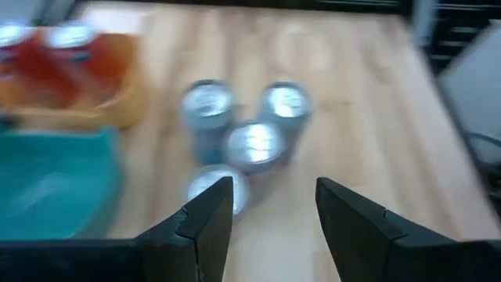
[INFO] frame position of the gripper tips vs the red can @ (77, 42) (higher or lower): Lower
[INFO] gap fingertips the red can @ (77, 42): 13.6 inches
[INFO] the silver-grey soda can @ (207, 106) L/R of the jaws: Left
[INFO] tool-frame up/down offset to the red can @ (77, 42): Up: 2.6 inches
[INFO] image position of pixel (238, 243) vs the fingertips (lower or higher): Lower
